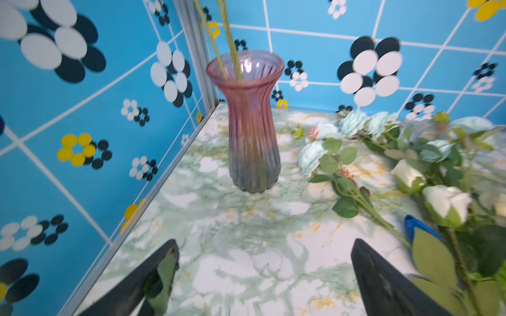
The stem located at <450, 231> on the left side of the tool? no
Camera-to-pink-grey vase range in cm? roughly 28.9 cm
Estimate the camera's range to the stem located at <450, 231>. I need it in cm. roughly 26.5 cm
